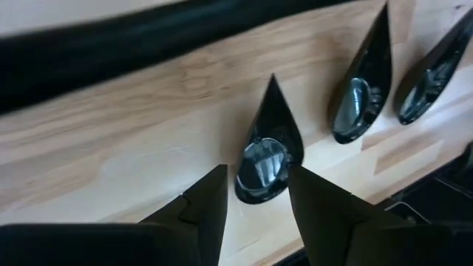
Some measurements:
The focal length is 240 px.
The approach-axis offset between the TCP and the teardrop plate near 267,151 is 3 cm.
